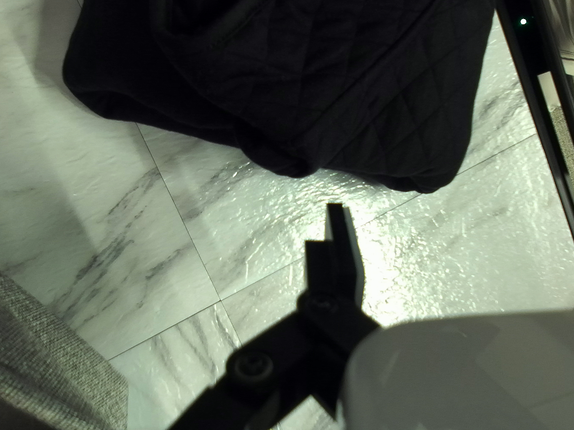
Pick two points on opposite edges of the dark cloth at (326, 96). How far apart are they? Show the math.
Real size ≈ 22.8 cm
Endpoints: (75, 96), (474, 96)
Size in the image = 474 - 75 = 399 px
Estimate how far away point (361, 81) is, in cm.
21.3
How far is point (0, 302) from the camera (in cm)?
17.3
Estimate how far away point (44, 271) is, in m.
0.24
